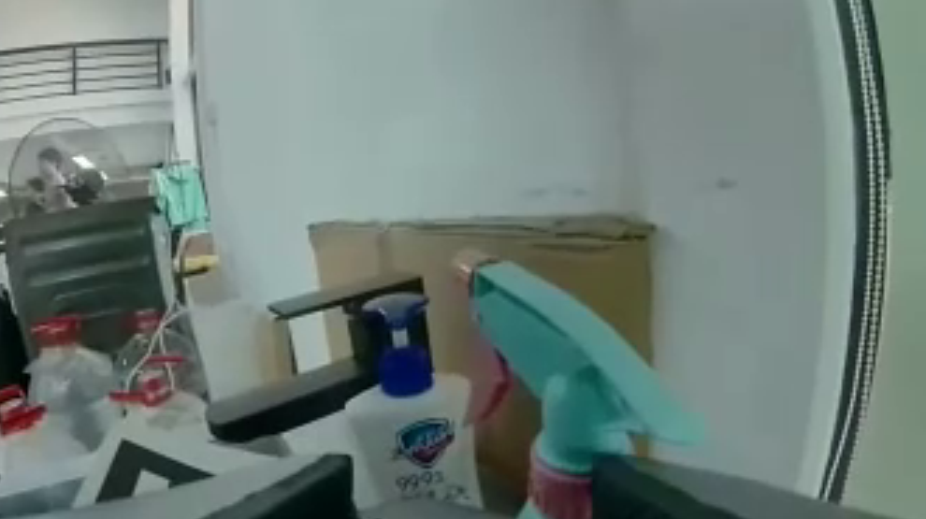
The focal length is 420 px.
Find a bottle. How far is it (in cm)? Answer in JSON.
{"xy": [413, 441], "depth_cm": 23.1}
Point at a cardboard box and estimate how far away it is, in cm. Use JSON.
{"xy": [596, 256], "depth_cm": 24.9}
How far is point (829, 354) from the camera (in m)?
0.17
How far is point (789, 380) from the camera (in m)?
0.18
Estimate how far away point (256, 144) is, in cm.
101.2
